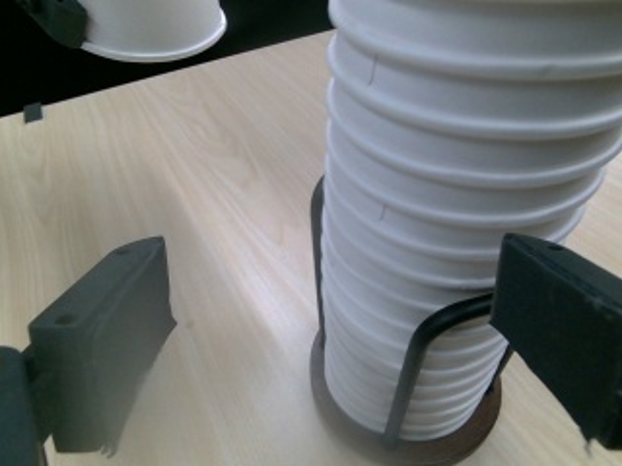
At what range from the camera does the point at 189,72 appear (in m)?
0.56

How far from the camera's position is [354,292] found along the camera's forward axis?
15.9 centimetres

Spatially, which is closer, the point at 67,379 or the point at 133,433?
the point at 67,379

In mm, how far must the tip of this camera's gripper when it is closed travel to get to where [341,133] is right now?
39

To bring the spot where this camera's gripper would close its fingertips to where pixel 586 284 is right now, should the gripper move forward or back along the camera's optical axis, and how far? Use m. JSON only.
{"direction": "back", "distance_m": 0.038}

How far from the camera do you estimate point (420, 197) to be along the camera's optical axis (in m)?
0.12

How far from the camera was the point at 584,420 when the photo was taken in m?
0.07

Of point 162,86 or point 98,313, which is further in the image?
point 162,86

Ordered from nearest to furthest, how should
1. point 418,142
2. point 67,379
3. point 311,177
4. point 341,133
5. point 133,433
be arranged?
1. point 67,379
2. point 418,142
3. point 341,133
4. point 133,433
5. point 311,177

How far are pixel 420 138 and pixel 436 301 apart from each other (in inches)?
2.31

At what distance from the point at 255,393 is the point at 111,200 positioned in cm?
23.7

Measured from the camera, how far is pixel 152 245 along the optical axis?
88 mm

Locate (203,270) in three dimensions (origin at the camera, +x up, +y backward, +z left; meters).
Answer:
(-0.028, -0.314, 0.081)

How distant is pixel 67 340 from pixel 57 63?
1173 millimetres

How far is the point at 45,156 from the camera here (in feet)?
1.44

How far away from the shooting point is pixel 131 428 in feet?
0.76

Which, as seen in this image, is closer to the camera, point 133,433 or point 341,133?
point 341,133

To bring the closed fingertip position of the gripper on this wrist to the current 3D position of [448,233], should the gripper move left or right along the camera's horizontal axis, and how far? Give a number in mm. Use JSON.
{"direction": "right", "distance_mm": 34}

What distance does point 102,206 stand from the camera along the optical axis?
0.38m

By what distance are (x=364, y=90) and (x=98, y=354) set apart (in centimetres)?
8.5

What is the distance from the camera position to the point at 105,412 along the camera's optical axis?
66 mm

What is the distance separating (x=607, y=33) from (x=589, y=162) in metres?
0.03

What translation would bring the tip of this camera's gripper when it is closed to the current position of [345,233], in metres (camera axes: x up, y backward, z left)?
(0.006, -0.034, -0.007)

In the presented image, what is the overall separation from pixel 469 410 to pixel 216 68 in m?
0.52

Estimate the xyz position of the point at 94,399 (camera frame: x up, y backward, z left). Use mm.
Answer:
(-26, -65, 34)

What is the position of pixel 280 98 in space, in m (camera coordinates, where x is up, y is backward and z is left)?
(0.161, -0.501, 0.036)

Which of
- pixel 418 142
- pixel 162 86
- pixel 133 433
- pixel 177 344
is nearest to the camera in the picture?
pixel 418 142
